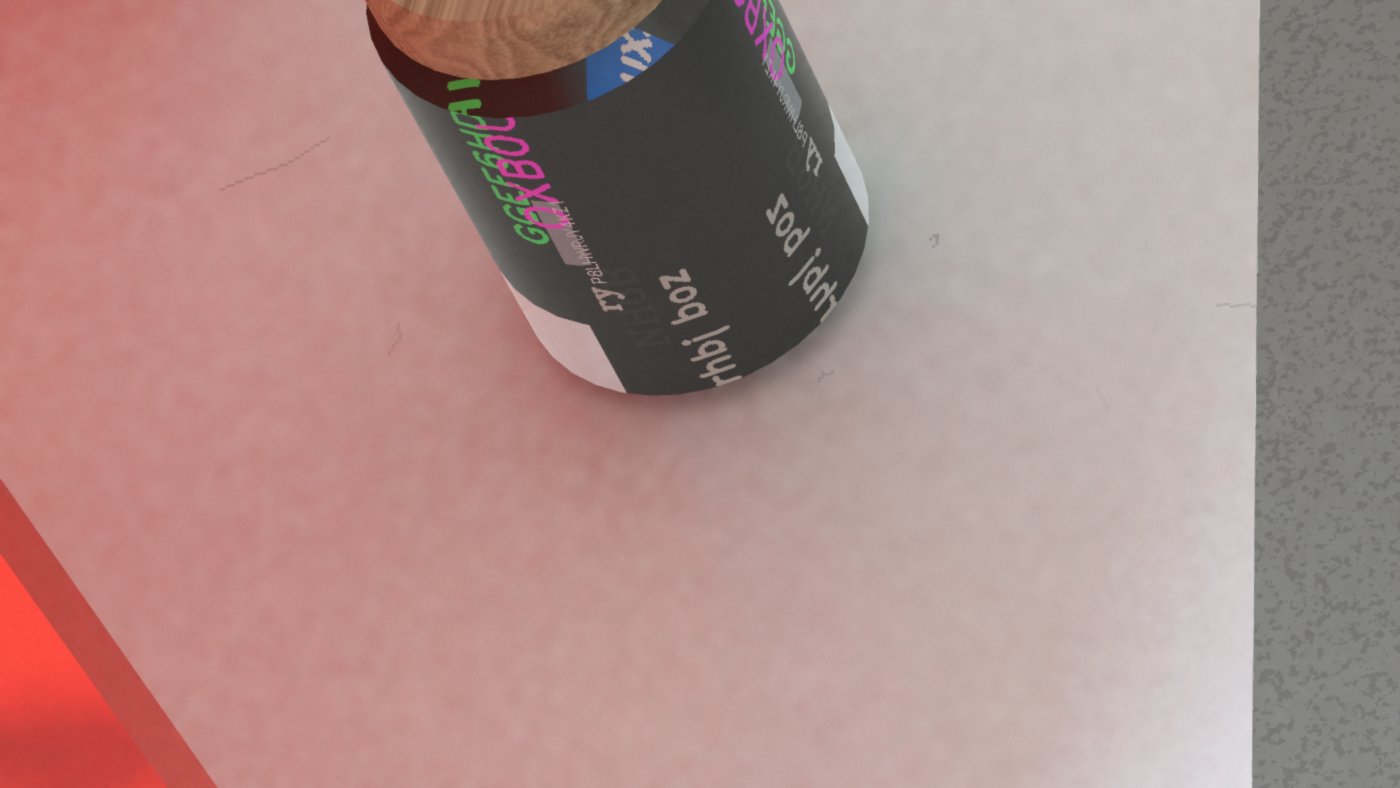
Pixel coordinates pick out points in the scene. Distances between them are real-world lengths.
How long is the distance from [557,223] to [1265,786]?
2.363ft

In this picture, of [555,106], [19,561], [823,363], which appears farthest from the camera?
[823,363]

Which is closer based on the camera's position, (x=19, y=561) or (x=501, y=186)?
(x=19, y=561)

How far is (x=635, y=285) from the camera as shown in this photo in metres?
1.062

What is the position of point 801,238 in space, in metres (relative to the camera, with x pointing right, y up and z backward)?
(0.017, 0.026, -1.073)

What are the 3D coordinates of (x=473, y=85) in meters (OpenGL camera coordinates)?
(-0.037, 0.050, -1.028)

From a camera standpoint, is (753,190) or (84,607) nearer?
(84,607)

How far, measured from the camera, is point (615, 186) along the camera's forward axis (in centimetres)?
104.1

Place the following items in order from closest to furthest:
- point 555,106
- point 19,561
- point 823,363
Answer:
point 19,561 → point 555,106 → point 823,363

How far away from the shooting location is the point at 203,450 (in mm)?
1121

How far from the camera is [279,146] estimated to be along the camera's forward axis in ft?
3.794

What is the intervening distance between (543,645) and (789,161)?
92 millimetres

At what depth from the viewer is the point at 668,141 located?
3.403 feet

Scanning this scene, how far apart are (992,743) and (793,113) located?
0.112 m

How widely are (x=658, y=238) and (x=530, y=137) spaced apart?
0.035 meters

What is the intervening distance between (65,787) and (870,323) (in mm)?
332

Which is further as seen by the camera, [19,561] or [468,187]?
[468,187]

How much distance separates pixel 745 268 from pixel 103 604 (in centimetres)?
13.3

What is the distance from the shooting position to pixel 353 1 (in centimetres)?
117.1

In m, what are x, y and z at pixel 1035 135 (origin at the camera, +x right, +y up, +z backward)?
(0.058, 0.045, -1.104)

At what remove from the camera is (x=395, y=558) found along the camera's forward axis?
3.589 ft

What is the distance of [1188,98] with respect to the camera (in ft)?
3.603

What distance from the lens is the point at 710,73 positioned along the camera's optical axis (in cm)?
103.5
